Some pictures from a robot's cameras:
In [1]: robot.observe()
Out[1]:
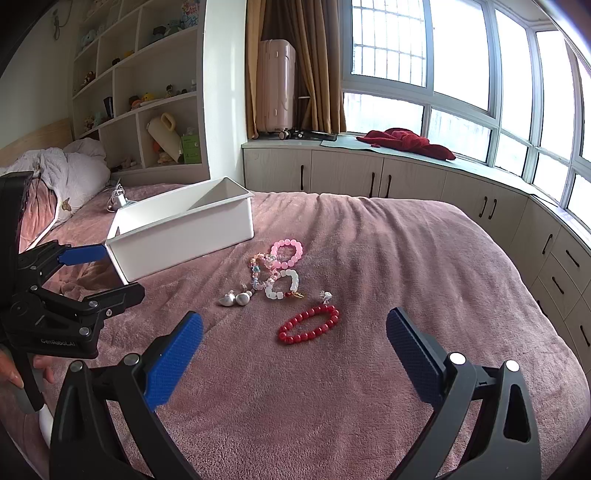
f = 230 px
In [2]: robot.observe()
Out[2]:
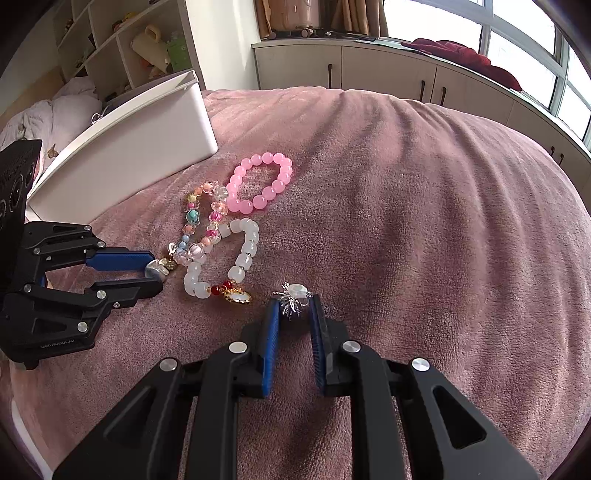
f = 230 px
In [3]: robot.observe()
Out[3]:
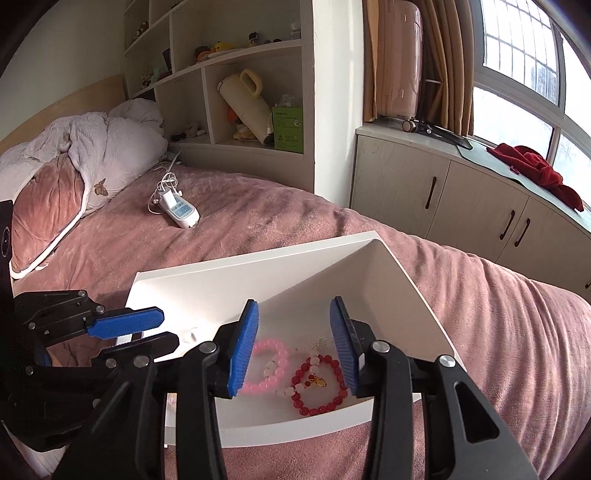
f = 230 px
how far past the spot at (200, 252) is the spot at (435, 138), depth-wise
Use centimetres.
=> 34
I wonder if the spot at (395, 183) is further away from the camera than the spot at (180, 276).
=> yes
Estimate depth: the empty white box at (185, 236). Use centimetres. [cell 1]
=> 38
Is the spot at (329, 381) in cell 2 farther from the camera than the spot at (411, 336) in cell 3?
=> no
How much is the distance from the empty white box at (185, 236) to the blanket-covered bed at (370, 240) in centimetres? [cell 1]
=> 34
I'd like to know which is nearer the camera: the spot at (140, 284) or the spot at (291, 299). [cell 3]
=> spot at (140, 284)
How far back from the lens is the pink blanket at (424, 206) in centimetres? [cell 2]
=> 15
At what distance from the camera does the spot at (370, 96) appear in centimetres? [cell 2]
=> 31
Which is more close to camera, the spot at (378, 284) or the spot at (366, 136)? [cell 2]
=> spot at (378, 284)
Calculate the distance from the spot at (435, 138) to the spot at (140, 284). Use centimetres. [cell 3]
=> 102
